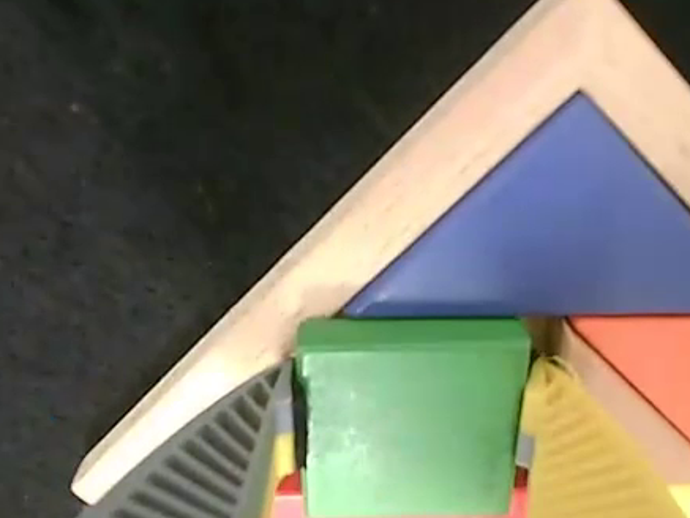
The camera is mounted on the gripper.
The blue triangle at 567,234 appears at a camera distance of 10.5 cm.
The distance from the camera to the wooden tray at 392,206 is 10.4 cm.
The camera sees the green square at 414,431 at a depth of 11.2 cm.
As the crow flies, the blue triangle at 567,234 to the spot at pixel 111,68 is 6.9 cm.
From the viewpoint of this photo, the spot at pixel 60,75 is 10.2 cm away.
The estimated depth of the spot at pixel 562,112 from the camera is 9.6 cm.
